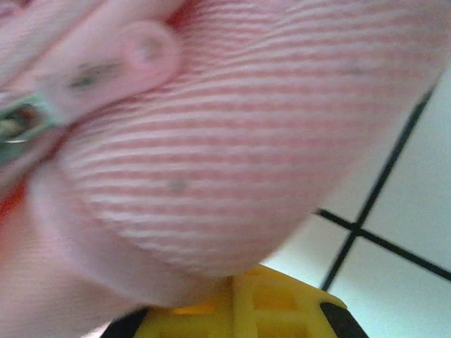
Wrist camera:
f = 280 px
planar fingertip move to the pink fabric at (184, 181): 0.009 m left, 0.050 m up
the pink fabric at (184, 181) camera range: 0.046 m
